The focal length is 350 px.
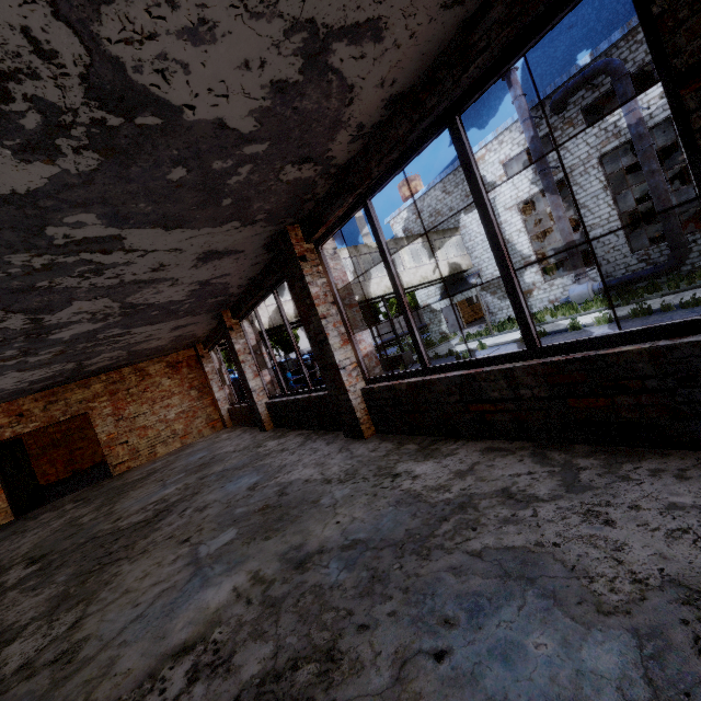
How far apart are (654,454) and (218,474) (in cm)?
596

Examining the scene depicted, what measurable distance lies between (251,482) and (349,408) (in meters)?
1.74

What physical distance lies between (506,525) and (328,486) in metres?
2.06

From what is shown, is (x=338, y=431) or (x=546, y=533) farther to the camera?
(x=338, y=431)

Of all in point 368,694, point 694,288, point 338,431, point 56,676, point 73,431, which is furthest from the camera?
point 73,431

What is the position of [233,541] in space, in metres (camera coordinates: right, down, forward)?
(-1.10, 1.80, 3.30)

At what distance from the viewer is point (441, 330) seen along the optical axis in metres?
29.1

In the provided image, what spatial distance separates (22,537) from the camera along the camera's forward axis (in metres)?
7.00

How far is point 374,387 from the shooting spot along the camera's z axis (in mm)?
4758

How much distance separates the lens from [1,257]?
10.5ft

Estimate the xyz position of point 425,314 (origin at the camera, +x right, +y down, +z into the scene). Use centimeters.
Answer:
(644, -305, 3006)

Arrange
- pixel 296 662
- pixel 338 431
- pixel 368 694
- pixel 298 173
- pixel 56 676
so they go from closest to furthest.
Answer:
1. pixel 368 694
2. pixel 296 662
3. pixel 56 676
4. pixel 298 173
5. pixel 338 431

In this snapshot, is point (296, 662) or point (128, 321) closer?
point (296, 662)

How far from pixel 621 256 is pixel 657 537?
842 inches

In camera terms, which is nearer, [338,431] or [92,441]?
[338,431]

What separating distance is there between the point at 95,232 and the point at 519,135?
23484mm

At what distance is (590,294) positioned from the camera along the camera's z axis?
18406 millimetres

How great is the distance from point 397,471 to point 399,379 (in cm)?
128

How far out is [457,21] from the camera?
243 centimetres

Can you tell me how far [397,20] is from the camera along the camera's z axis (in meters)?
2.24

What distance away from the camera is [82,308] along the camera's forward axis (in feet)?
16.9

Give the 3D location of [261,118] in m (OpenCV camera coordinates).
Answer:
(-0.68, -1.76, 2.66)

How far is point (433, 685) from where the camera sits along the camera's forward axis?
1.38 meters
